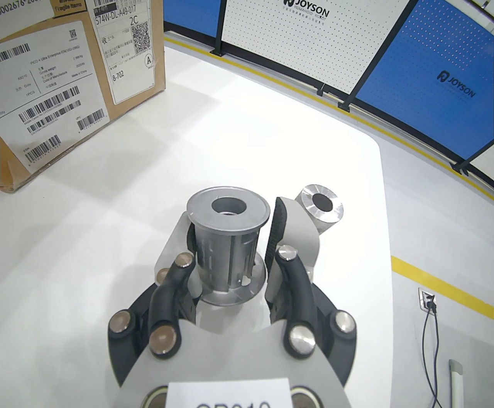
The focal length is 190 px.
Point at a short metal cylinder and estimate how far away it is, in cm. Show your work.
Position in the image: (322, 206)
Edges: (307, 185), (334, 223)
Apparent size = sqrt((334 - 307)**2 + (223 - 185)**2) = 47 px
True size ~ 3.8 cm
Distance = focal length * true size / apparent size = 190 * 3.8 / 47 = 15.4 cm
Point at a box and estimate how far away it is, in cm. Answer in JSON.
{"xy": [77, 77], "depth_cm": 15.6}
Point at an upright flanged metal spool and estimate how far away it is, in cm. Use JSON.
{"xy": [227, 240], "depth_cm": 9.1}
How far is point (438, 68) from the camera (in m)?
1.56
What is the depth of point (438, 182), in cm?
151.7
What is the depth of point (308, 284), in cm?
7.4
